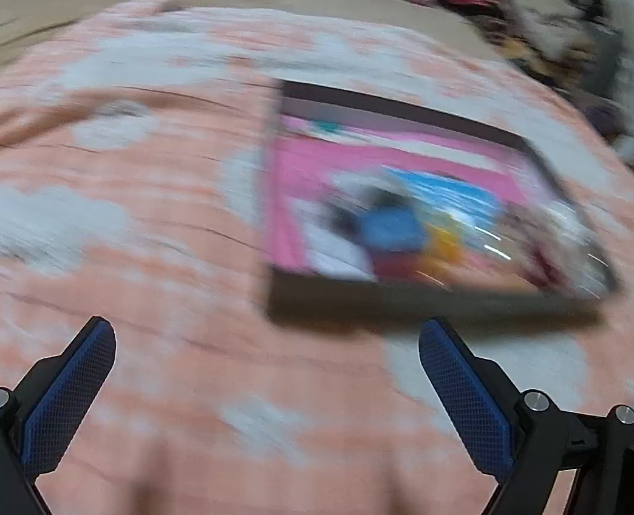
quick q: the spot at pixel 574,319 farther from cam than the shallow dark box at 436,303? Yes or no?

Yes.

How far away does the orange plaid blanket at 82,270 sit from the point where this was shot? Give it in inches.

7.4

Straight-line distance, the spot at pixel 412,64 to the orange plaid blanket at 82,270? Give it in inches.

24.7

